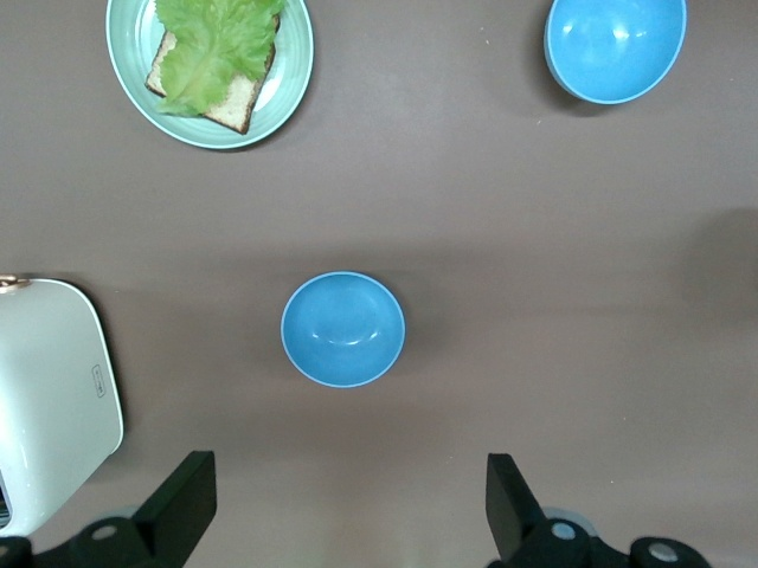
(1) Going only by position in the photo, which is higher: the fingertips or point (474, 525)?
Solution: The fingertips
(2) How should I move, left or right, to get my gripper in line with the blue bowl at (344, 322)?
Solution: Left
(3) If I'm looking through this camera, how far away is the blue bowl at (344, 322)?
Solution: About 54.2 cm
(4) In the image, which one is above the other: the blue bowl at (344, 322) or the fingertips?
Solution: The blue bowl at (344, 322)
